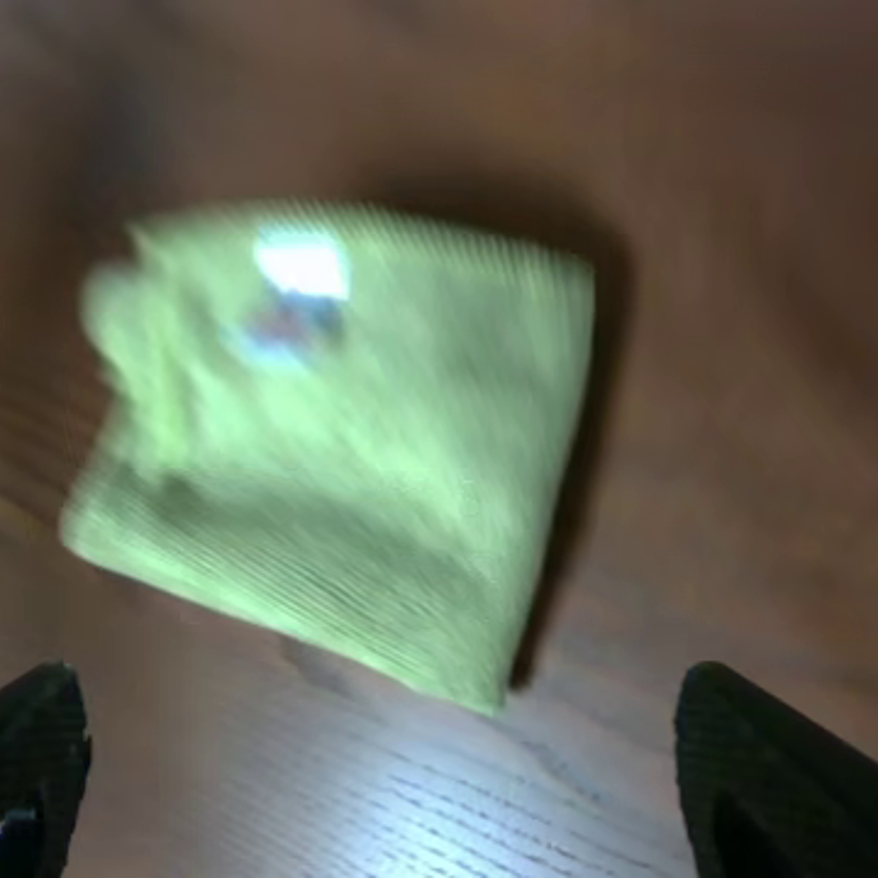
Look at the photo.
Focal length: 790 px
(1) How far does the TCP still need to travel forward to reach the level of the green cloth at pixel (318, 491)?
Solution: 139 millimeters
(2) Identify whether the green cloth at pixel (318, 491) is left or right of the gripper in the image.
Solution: Left
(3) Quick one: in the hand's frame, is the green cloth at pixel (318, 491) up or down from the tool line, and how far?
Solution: Down 44 millimeters
